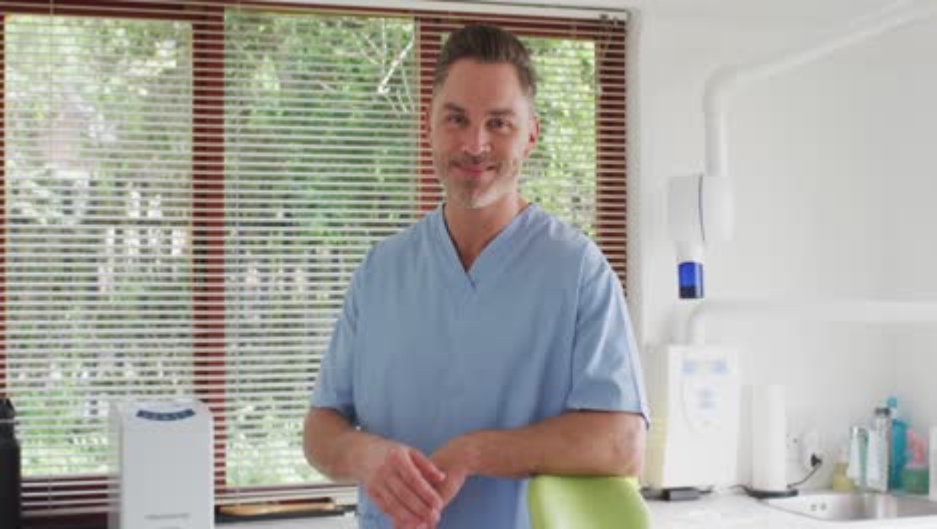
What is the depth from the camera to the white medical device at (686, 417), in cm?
319.5
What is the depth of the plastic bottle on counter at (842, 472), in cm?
340.4
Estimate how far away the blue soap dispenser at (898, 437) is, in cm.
338.1
